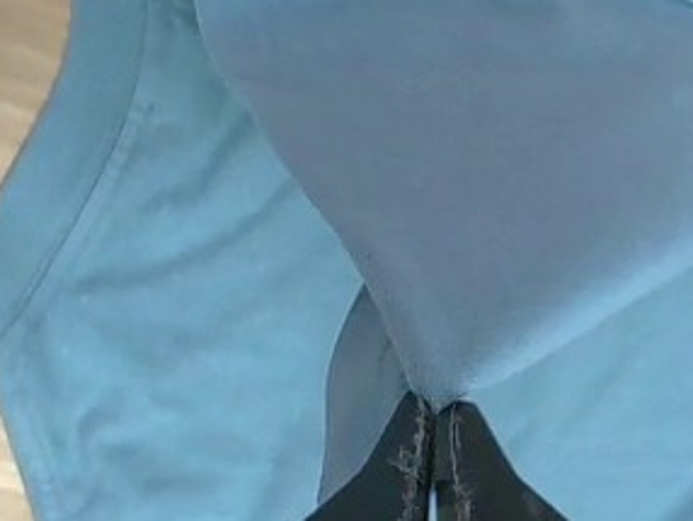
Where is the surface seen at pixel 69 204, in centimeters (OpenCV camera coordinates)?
(-8.3, -1.7, 29.9)

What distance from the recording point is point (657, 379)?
38.9 cm

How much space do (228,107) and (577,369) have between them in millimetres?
173

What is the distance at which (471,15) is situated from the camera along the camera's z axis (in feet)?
1.011

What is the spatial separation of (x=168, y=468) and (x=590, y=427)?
17.0cm

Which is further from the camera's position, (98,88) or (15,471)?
(15,471)

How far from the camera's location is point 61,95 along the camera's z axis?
0.290 meters

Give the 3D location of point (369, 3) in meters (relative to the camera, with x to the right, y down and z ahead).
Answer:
(0.008, -0.080, 0.303)

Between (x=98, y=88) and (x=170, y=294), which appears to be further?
(x=170, y=294)

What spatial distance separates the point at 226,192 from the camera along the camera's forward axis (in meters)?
0.312

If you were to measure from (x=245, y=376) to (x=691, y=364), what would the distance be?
7.54 inches

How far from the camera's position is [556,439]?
38.1 cm

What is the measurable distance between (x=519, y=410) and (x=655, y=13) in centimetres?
15.9

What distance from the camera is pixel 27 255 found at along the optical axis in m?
0.299

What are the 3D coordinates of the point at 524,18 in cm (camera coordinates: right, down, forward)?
(5.9, -8.0, 31.3)

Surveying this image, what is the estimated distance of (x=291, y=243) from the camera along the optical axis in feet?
1.062

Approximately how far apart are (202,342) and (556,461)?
0.157m

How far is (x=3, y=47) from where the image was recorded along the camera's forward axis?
0.930 ft

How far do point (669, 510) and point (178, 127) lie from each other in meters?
0.272

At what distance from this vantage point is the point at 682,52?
0.326 meters

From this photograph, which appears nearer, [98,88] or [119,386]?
[98,88]
